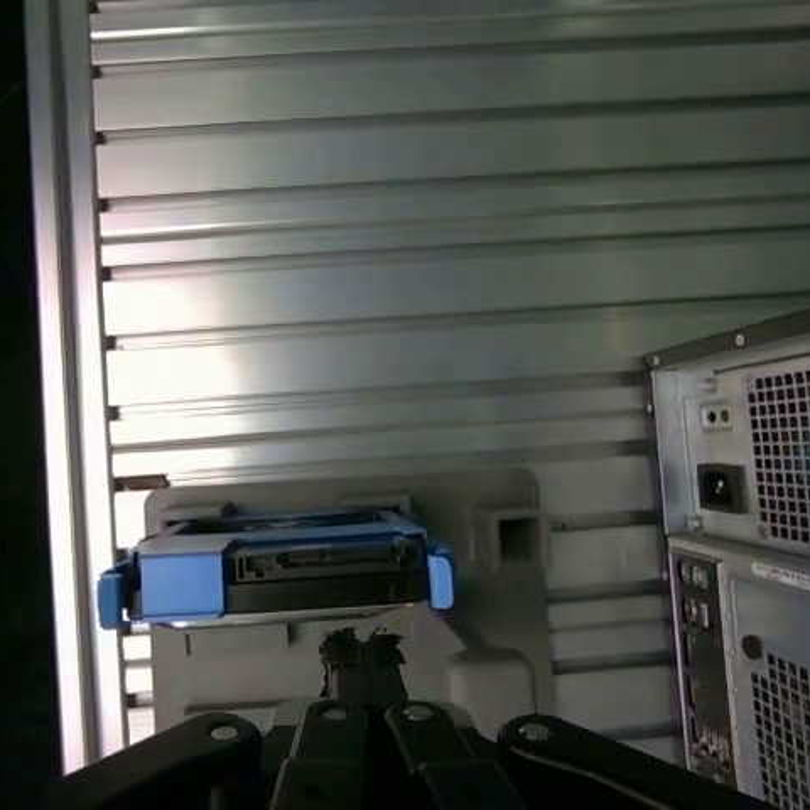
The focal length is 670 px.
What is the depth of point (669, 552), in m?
0.365
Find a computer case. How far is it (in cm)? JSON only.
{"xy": [777, 557], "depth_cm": 28.7}
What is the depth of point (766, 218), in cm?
38.8
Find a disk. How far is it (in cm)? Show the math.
Pixel: (275, 572)
Endpoints: (102, 577), (449, 554)
Apparent size = √((449 − 102)² + (577 − 554)²) = 348 px
Actual size ≈ 10.9 cm
Distance from the camera = focal length × actual size / apparent size = 670 × 10.9 / 348 = 21.0 cm
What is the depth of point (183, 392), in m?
0.376
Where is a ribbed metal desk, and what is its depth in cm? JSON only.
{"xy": [372, 255], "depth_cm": 38.2}
